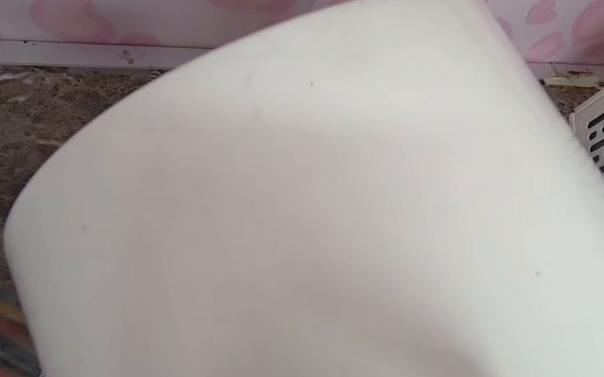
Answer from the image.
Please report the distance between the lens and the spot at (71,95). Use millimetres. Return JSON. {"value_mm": 366}
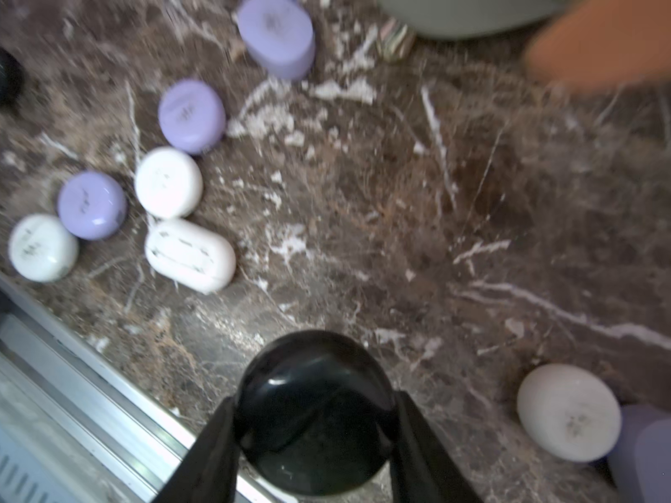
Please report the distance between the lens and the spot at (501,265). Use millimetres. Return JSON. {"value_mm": 201}
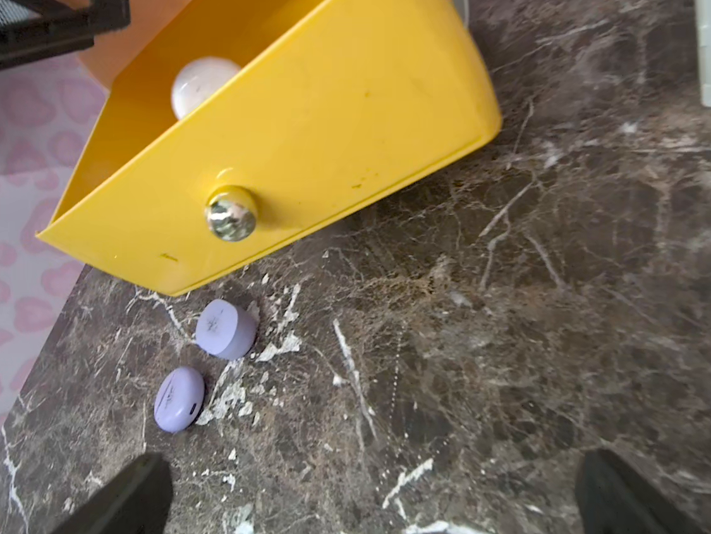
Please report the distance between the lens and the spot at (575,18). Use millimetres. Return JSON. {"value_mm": 284}
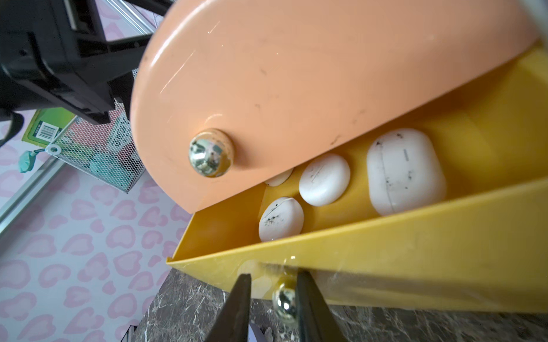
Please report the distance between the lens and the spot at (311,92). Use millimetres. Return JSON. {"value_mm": 71}
